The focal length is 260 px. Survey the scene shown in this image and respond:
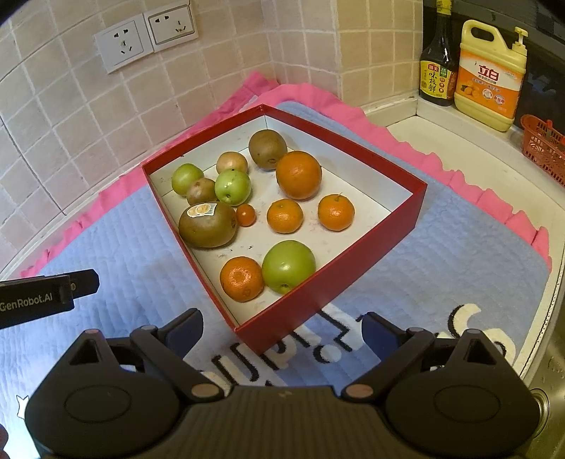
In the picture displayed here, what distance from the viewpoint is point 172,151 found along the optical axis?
37.2 cm

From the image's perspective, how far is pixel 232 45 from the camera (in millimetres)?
410

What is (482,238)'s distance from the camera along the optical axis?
0.26 meters

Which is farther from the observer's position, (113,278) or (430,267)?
(113,278)

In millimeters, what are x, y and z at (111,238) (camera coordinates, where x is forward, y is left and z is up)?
(370, 290, 17)

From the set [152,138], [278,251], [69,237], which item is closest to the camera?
[278,251]

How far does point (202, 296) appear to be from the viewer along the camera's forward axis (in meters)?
0.28

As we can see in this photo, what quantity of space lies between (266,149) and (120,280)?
277 millimetres

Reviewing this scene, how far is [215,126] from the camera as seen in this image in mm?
394

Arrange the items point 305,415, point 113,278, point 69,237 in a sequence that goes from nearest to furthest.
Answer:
point 305,415 → point 113,278 → point 69,237

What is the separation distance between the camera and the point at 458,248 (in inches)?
10.09

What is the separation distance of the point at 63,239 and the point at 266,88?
538 mm

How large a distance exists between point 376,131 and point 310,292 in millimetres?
323

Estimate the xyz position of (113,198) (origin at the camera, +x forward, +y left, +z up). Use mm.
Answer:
(414, 323, 95)

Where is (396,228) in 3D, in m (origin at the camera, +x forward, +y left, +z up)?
(0.252, -0.112, 0.021)

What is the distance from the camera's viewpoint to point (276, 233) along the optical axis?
31.5cm

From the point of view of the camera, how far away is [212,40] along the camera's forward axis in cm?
37.9

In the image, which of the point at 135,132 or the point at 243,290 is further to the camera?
the point at 135,132

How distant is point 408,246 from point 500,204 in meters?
0.19

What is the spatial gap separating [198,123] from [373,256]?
437mm

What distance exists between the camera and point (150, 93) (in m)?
0.38

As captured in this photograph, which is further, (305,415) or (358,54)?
(358,54)

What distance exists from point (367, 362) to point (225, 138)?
0.40 meters
